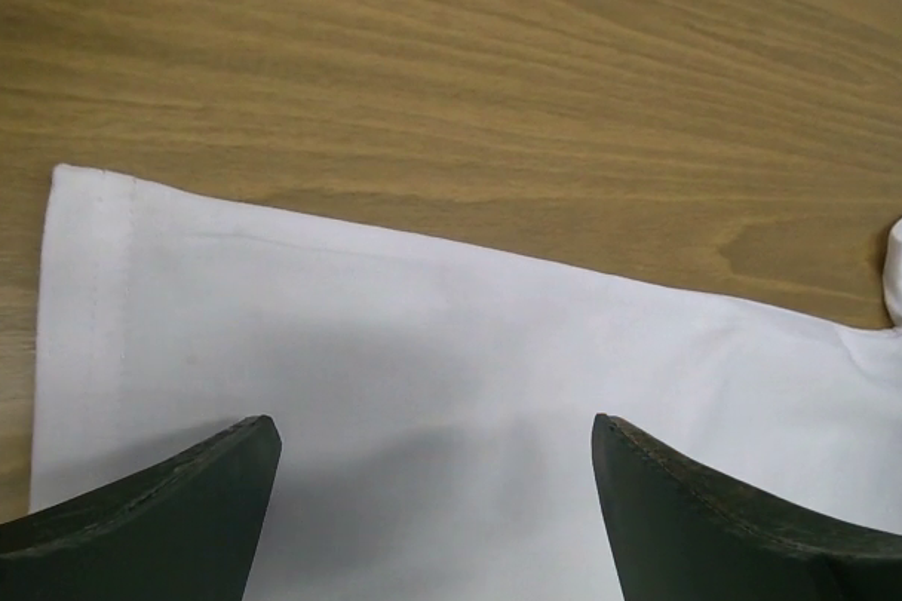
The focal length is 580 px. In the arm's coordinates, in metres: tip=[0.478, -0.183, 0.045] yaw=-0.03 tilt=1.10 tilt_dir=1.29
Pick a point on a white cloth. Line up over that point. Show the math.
White cloth: at (433, 374)
Spot straight below the gripper: (399, 431)
Error right in the image: about 0.010 m
Error up in the image: about 0.017 m
Image right, in the arm's axes = (cos(yaw), sin(yaw)) = (cos(-0.03), sin(-0.03)) = (1.000, -0.030)
Image up, in the arm's axes = (-sin(yaw), cos(yaw)) = (0.030, 1.000)
Move = error right * image right + error up * image up = 0.010 * (1.000, -0.030) + 0.017 * (0.030, 1.000) = (0.011, 0.017) m
Goal = tip + move = (0.478, -0.183) + (0.011, 0.017) = (0.489, -0.166) m
Length of the move = sqrt(0.011^2 + 0.017^2) = 0.02025 m
Lined up before the move (within 0.02 m)? 0.02025 >= 0.02, so no
